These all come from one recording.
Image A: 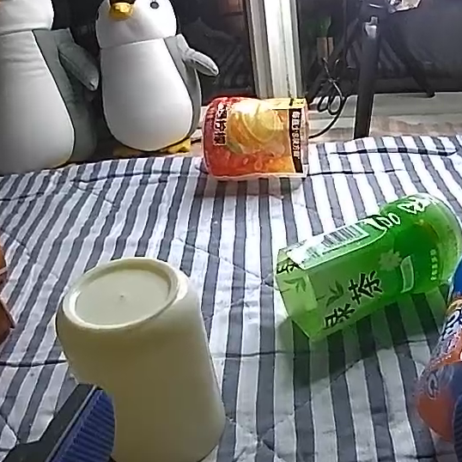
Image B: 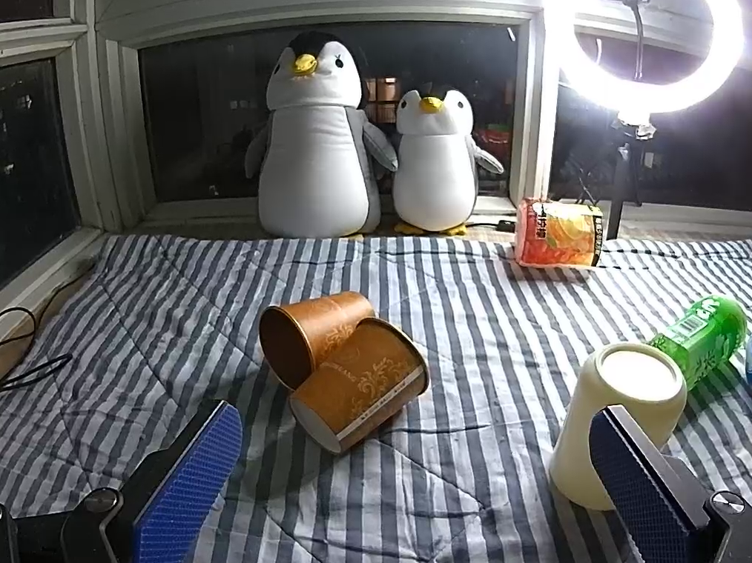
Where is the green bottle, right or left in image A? right
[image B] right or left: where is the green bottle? right
